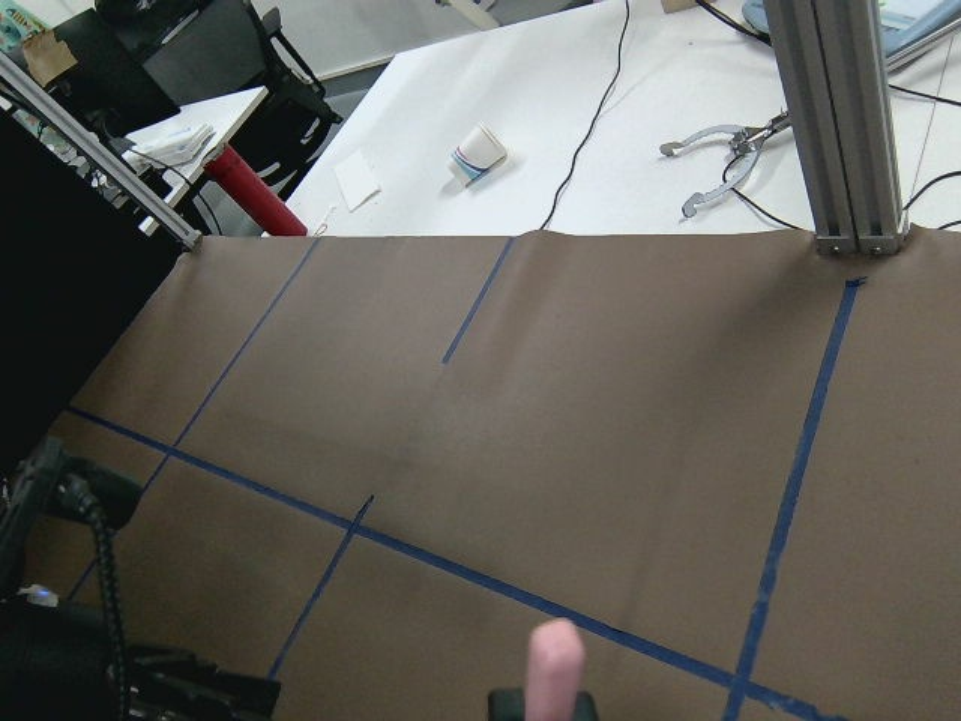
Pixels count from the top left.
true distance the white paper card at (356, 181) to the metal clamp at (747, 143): 78.1 cm
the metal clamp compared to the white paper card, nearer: the metal clamp
